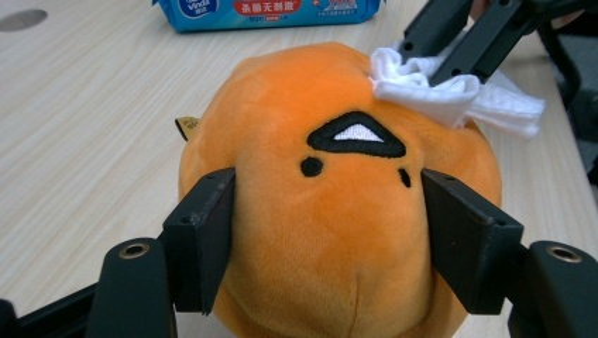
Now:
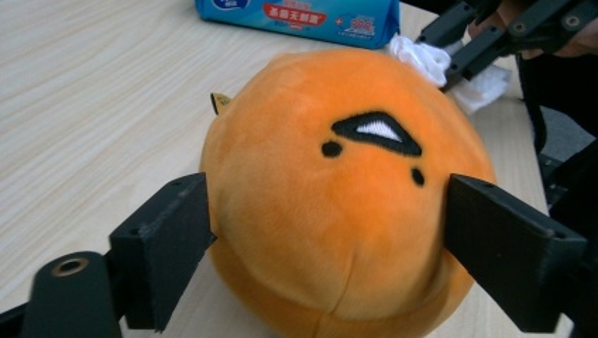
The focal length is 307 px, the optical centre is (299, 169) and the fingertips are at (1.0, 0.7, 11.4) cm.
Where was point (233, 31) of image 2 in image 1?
[210, 37]
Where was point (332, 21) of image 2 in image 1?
[308, 4]
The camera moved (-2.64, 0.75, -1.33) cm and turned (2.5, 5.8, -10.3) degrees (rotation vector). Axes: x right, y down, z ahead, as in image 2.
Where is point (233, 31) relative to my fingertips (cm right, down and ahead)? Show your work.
In image 1: (210, 37)
Lens distortion: small
Corrected for the turn = (210, 37) rotated by (-2.5, -5.8, 10.3) degrees = (202, 32)
Disparity in x = 202 - 233 = -31 px
Pixels from centre = 202 - 299 = -97 px
Depth = (focal length · move right - pixels from centre · move ahead) / disparity = (307 · (-2.64) - (-97) · (-1.33)) / (-31) = (-810.48 - 129.01) / (-31) = -939.49 / (-31) = 30.3 cm
Right of the camera = (x - centre x) · depth / focal length = (233 - 299) · 30.3 / 307 = -6.5 cm
Down from the camera = (y - centre y) · depth / focal length = (31 - 169) · 30.3 / 307 = -13.6 cm
Offset = (right, down, depth) - fingertips = (-6.5, -13.6, 30.3) - (1.0, 0.7, 11.4) = (-7.5, -14.3, 18.9) cm
Is that point where the fingertips would close? no
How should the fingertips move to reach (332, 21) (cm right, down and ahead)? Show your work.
In image 1: (308, 4)
Lens distortion: small
Corrected for the turn = (308, 4) rotated by (-2.5, -5.8, 10.3) degrees = (305, 23)
Disparity in x = 305 - 332 = -27 px
Pixels from centre = 305 - 299 = 6 px
Depth = (focal length · move right - pixels from centre · move ahead) / disparity = (307 · (-2.64) - 6 · (-1.33)) / (-27) = (-810.48 - (-7.98)) / (-27) = -802.5 / (-27) = 29.7 cm
Right of the camera = (x - centre x) · depth / focal length = (332 - 299) · 29.7 / 307 = 3.2 cm
Down from the camera = (y - centre y) · depth / focal length = (21 - 169) · 29.7 / 307 = -14.3 cm
Offset = (right, down, depth) - fingertips = (3.2, -14.3, 29.7) - (1.0, 0.7, 11.4) = (2.2, -15.0, 18.3) cm
Is that point where the fingertips would close? no
